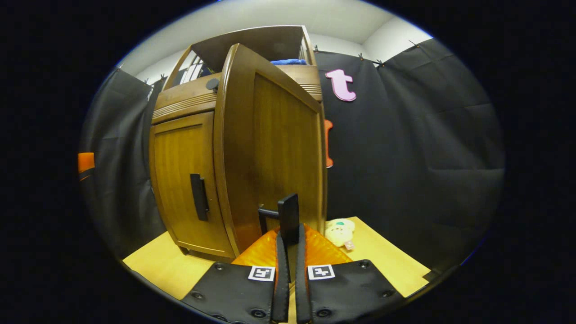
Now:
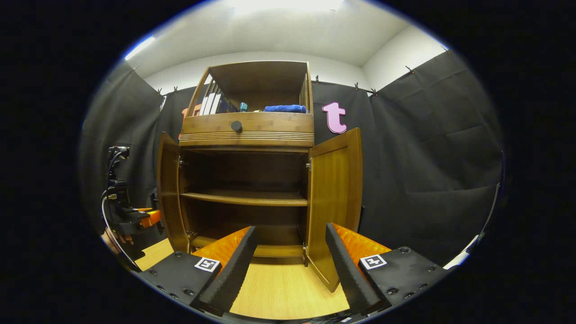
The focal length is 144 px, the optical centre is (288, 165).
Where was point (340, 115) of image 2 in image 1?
[347, 82]
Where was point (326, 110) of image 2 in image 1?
[330, 76]
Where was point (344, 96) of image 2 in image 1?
[349, 65]
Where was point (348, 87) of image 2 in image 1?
[352, 57]
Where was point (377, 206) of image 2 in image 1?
[396, 187]
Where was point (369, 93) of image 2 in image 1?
[375, 64]
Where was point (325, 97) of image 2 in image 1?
[328, 66]
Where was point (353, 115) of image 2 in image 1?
[361, 83]
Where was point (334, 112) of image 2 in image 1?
[339, 79]
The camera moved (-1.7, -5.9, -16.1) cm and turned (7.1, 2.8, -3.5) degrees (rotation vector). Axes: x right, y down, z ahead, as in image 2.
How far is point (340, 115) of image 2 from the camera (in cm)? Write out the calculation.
Match in image 1: (347, 82)
Lens distortion: too large to triangulate
Estimated depth ≈ 100.0 cm
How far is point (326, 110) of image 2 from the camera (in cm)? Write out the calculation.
Match in image 1: (330, 76)
Lens distortion: too large to triangulate
Estimated depth ≈ 97.8 cm
